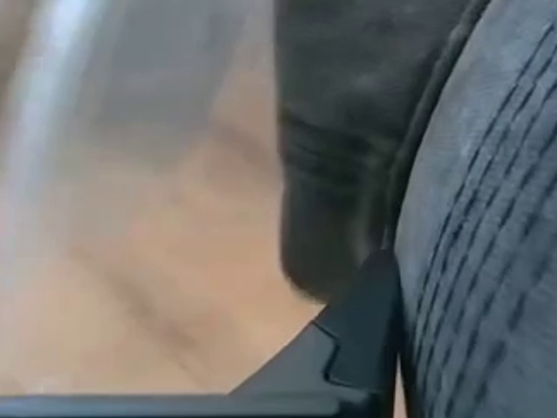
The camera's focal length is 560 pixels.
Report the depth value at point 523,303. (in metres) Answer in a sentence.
That's 0.062 meters.
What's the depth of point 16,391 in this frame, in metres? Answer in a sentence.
I'd say 0.393 meters.
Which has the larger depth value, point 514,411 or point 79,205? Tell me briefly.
Probably point 79,205.
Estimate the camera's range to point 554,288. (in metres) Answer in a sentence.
Point 554,288 sits about 0.058 meters away.
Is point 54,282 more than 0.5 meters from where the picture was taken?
No
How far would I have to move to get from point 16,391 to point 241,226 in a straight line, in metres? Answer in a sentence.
It's about 0.213 meters.
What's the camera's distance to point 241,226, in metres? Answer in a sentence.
The camera is 0.284 meters from point 241,226.
